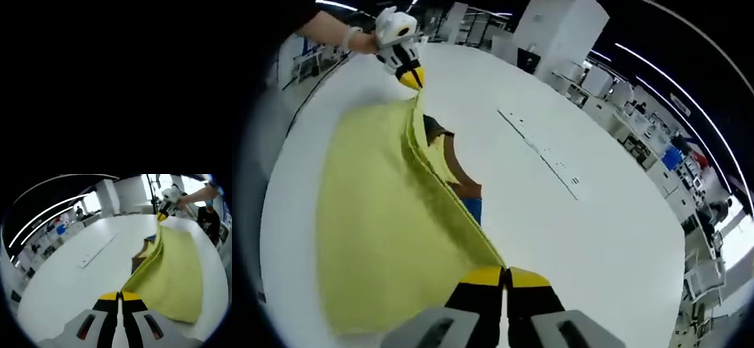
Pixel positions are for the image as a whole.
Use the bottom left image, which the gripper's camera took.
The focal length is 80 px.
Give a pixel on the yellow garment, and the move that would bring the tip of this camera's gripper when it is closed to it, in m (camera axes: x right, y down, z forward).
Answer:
[174, 279], offset (0.134, -0.004, 0.020)

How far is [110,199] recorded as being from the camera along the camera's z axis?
120.38 inches

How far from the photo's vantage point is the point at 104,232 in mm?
509

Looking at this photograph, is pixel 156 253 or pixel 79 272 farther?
pixel 79 272

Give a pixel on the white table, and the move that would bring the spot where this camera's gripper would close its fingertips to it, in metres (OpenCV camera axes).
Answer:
(65, 283), offset (-0.206, 0.041, 0.113)

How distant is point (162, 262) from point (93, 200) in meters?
5.579

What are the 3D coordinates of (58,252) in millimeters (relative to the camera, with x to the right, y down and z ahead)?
(-542, -63, 527)

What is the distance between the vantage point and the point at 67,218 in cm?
415.1

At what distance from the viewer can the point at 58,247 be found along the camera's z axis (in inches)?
124.62

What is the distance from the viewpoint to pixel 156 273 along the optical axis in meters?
0.172

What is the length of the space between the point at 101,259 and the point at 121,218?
61.3 cm

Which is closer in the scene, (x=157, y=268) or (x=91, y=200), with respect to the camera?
(x=157, y=268)

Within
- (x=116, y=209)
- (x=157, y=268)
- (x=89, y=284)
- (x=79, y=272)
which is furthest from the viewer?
(x=116, y=209)

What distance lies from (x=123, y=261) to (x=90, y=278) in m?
0.123

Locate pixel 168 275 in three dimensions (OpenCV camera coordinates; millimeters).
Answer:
(120, 40, 155)

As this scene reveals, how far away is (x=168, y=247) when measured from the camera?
232 mm

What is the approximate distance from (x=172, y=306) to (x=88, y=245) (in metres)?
0.458

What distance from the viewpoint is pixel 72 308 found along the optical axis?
0.509 ft

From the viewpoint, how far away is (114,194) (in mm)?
3039
